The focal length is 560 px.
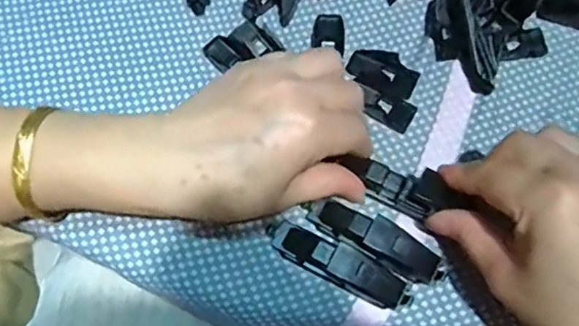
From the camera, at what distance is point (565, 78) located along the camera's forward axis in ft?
1.11

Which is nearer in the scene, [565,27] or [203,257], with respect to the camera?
[203,257]

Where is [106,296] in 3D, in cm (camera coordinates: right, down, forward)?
(-11.5, 8.4, 34.9)

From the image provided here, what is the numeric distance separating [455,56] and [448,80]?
0.056ft

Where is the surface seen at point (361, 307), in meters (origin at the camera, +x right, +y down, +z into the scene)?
(0.038, 0.076, 0.292)

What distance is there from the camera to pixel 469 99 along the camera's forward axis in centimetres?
33.1

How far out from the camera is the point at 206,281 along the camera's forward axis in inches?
11.68

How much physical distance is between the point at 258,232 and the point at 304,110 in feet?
0.29

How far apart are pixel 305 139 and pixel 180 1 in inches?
6.14

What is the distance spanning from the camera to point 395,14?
1.147 ft

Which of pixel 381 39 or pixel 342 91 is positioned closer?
pixel 342 91

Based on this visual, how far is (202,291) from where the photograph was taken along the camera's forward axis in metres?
0.30

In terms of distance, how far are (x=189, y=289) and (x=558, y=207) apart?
18.5 cm

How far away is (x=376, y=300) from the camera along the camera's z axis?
0.935 ft

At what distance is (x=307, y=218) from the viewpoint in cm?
30.4

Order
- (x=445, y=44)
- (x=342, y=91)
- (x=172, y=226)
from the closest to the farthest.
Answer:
(x=342, y=91) < (x=172, y=226) < (x=445, y=44)

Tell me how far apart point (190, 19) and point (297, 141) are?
0.475 ft

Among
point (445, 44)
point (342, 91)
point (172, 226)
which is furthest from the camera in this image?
point (445, 44)

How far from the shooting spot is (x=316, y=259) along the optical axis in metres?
0.29

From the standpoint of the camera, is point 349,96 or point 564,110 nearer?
point 349,96

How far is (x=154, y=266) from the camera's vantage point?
0.30m

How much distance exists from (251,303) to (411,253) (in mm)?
88

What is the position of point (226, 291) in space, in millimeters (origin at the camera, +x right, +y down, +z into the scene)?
(-34, 68, 295)
